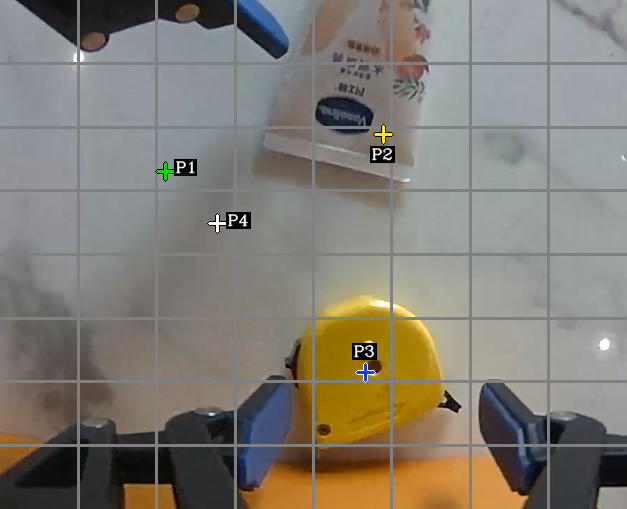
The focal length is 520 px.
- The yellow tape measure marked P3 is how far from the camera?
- Approx. 0.181m.
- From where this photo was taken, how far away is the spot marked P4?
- Approx. 0.196m.
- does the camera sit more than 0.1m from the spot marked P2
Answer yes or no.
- Yes.
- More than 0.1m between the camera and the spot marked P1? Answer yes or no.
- Yes.
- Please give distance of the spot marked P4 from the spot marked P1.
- Approx. 0.029m.
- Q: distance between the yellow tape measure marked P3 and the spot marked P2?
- Approx. 0.088m.
